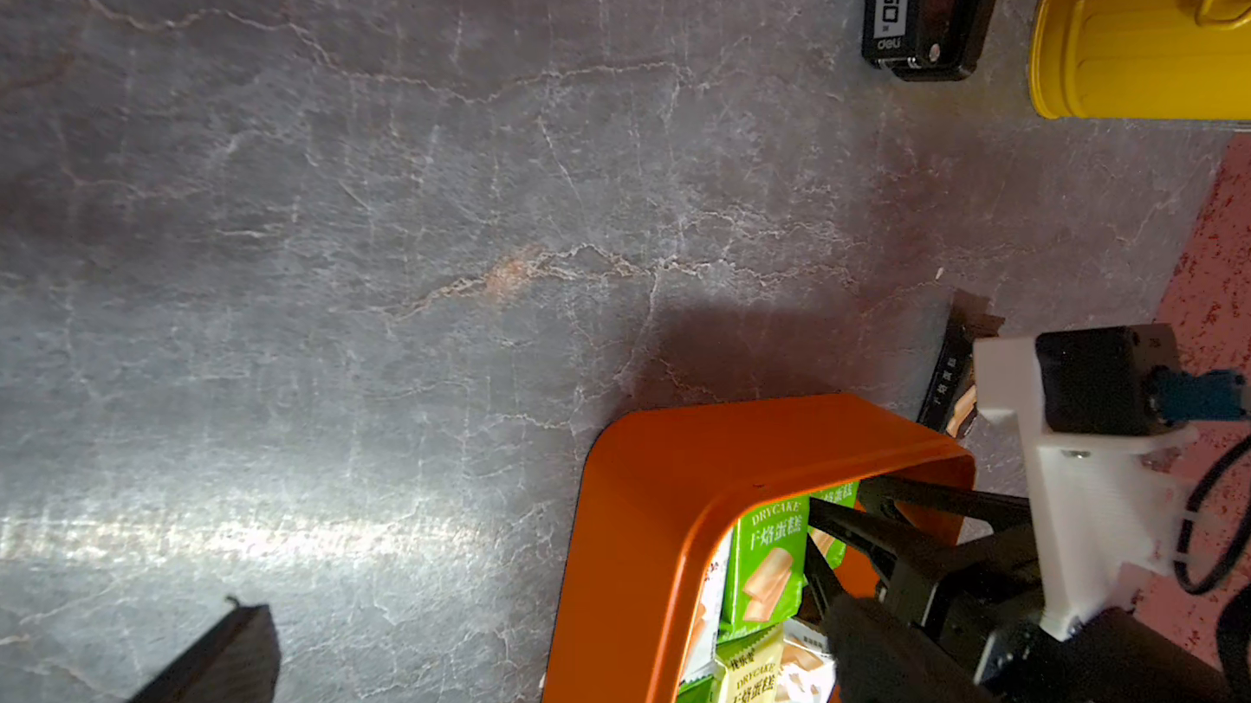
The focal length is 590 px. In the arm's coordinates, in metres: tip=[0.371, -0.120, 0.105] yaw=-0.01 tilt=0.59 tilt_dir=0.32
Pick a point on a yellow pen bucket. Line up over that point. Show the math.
Yellow pen bucket: at (1211, 16)
Spot straight below the gripper: (384, 404)
Gap right in the picture: about 0.347 m
Gap up in the picture: about 0.112 m
Picture right, in the arm's axes = (cos(yaw), sin(yaw)) = (cos(-0.01), sin(-0.01)) = (1.000, -0.010)
Picture up, in the arm's axes = (-sin(yaw), cos(yaw)) = (0.010, 1.000)
Move = gap right * picture right + gap up * picture up = 0.347 * (1.000, -0.010) + 0.112 * (0.010, 1.000) = (0.348, 0.109) m
Target = tip + move = (0.371, -0.120) + (0.348, 0.109) = (0.719, -0.011) m
Distance to move = sqrt(0.348^2 + 0.109^2) = 0.365 m
Lined up to begin with (within 0.02 m)? 0.365 >= 0.02, so no
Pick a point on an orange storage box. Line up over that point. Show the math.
Orange storage box: at (679, 467)
Spot straight below the gripper: (384, 404)
Gap right in the picture: about 0.086 m
Gap up in the picture: about -0.031 m
Picture right, in the arm's axes = (cos(yaw), sin(yaw)) = (cos(-0.01), sin(-0.01)) = (1.000, -0.010)
Picture up, in the arm's axes = (-sin(yaw), cos(yaw)) = (0.010, 1.000)
Move = gap right * picture right + gap up * picture up = 0.086 * (1.000, -0.010) + (-0.031) * (0.010, 1.000) = (0.086, -0.032) m
Target = tip + move = (0.371, -0.120) + (0.086, -0.032) = (0.457, -0.152) m
Distance to move = sqrt(0.086^2 + (-0.032)^2) = 0.092 m
Lined up to begin with (within 0.02 m)? 0.092 >= 0.02, so no
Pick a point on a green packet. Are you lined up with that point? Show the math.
Green packet: at (696, 702)
Spot straight below the gripper: (384, 404)
Gap right in the picture: about 0.111 m
Gap up in the picture: about -0.147 m
Picture right, in the arm's axes = (cos(yaw), sin(yaw)) = (cos(-0.01), sin(-0.01)) = (1.000, -0.010)
Picture up, in the arm's axes = (-sin(yaw), cos(yaw)) = (0.010, 1.000)
Move = gap right * picture right + gap up * picture up = 0.111 * (1.000, -0.010) + (-0.147) * (0.010, 1.000) = (0.110, -0.148) m
Target = tip + move = (0.371, -0.120) + (0.110, -0.148) = (0.481, -0.268) m
Distance to move = sqrt(0.110^2 + (-0.148)^2) = 0.184 m
Lined up (within 0.02 m)? 0.184 >= 0.02, so no
